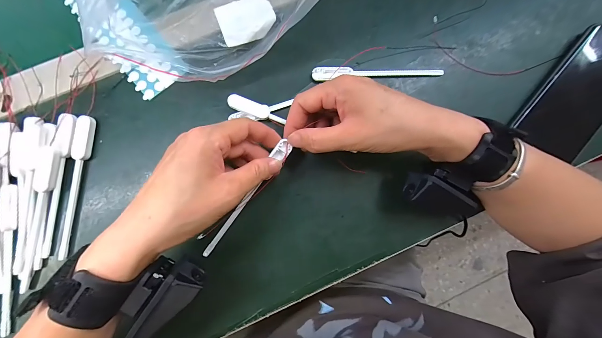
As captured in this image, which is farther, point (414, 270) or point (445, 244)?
point (445, 244)

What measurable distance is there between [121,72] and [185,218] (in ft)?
0.68

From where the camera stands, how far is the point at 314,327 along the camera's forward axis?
34.3 cm

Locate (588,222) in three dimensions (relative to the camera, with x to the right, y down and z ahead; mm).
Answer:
(260, 48, 235)

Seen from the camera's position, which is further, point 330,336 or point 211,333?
point 330,336

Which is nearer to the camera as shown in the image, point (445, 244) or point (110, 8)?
point (110, 8)

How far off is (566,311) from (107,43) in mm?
506

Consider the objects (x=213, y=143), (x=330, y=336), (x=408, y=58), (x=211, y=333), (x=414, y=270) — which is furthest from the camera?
(x=414, y=270)

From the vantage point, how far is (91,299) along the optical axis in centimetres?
16.0

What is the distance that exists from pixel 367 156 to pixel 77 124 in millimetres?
302

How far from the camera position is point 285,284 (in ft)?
0.89

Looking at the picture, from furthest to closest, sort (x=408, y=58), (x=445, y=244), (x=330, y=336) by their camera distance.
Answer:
(x=445, y=244) → (x=330, y=336) → (x=408, y=58)

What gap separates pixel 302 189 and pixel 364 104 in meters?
0.11

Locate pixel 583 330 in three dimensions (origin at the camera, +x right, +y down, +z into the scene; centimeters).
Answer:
(22.1, 12.7, 20.3)

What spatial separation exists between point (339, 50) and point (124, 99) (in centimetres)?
24.2

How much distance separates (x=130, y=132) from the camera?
0.917 feet

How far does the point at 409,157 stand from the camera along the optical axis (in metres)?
0.27

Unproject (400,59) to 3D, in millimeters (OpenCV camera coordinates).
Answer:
(112, -123, 292)

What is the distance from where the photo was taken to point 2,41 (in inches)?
11.10

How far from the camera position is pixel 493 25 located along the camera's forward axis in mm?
302

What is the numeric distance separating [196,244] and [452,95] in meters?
0.32

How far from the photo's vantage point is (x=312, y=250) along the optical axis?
27.6cm

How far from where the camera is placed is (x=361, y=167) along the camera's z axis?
27.9 centimetres
